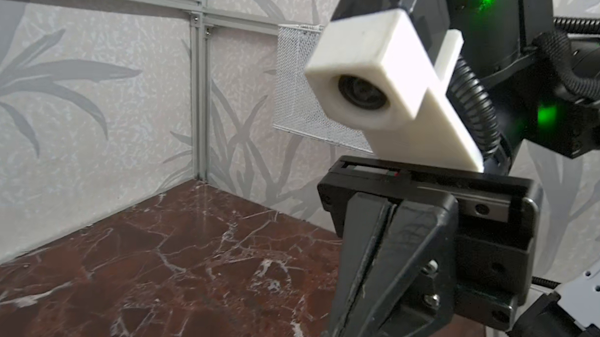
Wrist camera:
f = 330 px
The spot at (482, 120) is 0.346 meters above the work surface.
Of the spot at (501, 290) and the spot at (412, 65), the spot at (501, 290) is lower.
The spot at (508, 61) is 0.368 meters above the work surface.
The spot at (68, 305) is 0.000 meters above the work surface.
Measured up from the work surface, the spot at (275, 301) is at 0.000 meters.
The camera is 0.369 meters above the work surface.
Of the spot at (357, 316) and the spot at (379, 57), the spot at (379, 57) is higher.
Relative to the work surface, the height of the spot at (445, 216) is 0.312 meters.
